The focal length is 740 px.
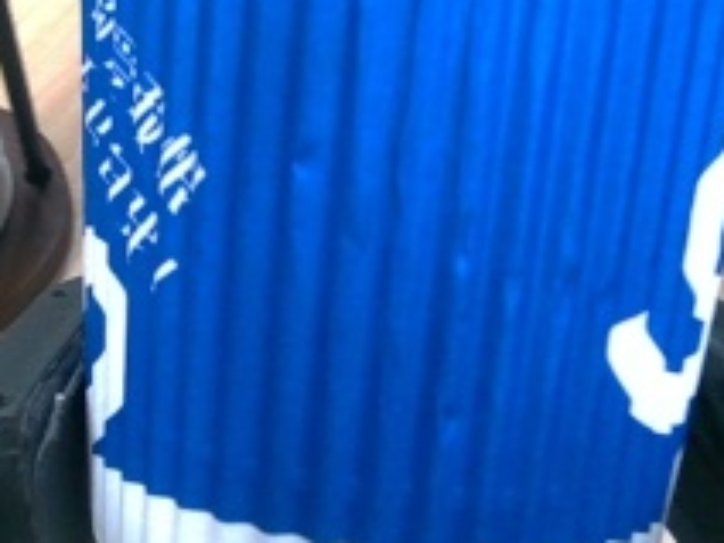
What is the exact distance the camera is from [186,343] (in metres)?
0.06

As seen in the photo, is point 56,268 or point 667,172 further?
point 56,268

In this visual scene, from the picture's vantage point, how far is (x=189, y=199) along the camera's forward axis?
54mm

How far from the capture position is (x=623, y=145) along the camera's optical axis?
0.177 feet

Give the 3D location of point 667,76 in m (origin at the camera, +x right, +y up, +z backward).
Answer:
(0.021, 0.013, -0.054)

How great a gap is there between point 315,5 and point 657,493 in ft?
0.16

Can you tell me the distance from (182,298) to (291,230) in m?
0.01

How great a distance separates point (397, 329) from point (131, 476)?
0.03 metres

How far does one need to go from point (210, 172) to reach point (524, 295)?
0.080 feet

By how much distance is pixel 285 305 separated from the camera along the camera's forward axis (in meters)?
0.05

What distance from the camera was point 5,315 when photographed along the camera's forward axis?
0.677 ft

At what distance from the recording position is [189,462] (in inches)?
2.32

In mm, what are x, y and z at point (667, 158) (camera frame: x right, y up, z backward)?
(22, 8, -56)

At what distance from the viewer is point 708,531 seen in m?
0.08

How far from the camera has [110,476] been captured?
0.07 metres

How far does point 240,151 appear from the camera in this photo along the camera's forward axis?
53 millimetres

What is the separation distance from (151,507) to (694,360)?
0.155ft

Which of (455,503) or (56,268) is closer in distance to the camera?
(455,503)

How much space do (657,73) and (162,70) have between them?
35mm

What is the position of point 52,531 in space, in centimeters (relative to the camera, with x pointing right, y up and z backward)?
(-3.0, -2.5, -6.9)

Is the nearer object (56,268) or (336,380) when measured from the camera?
(336,380)
